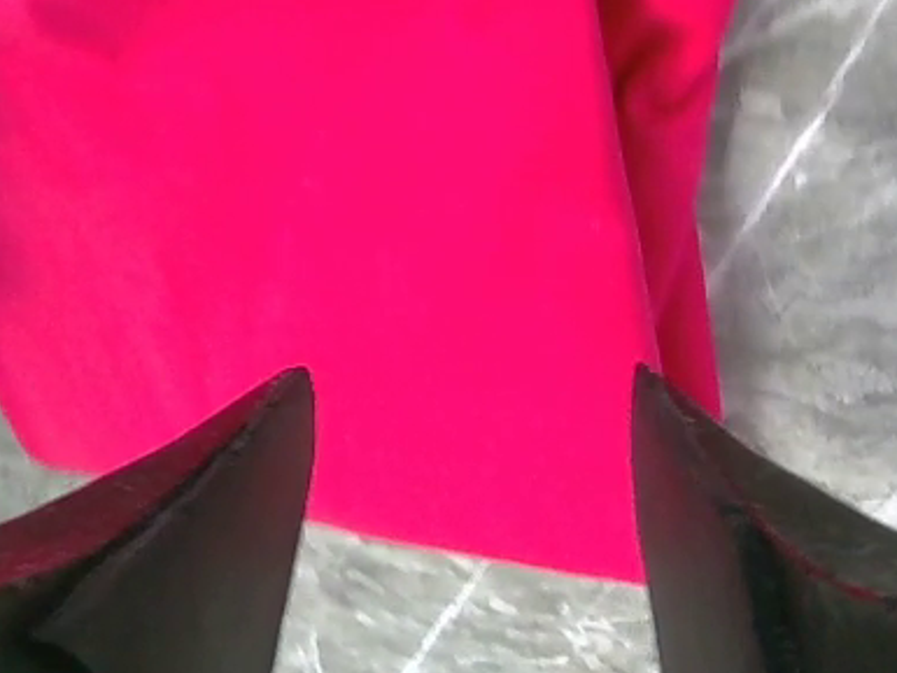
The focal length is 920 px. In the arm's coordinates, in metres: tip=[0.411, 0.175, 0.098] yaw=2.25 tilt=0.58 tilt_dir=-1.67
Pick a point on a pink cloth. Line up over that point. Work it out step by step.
Pink cloth: at (299, 57)
Where the gripper would land: (576, 267)
Offset right in the image ≈ -0.064 m
Offset up in the image ≈ 0.037 m
Image right, in the arm's axes = (cos(yaw), sin(yaw)) = (cos(2.25), sin(2.25)) = (-0.628, 0.778)
Image up, in the arm's axes = (-sin(yaw), cos(yaw)) = (-0.778, -0.628)
Move = offset right × image right + offset up × image up = -0.064 × (-0.628, 0.778) + 0.037 × (-0.778, -0.628) = (0.011, -0.073) m
Target = tip + move = (0.411, 0.175) + (0.011, -0.073) = (0.422, 0.102) m
Length of the move = √(0.011² + (-0.073)²) = 0.074 m
Lined up to begin with (within 0.02 m)? 0.074 ≥ 0.02, so no
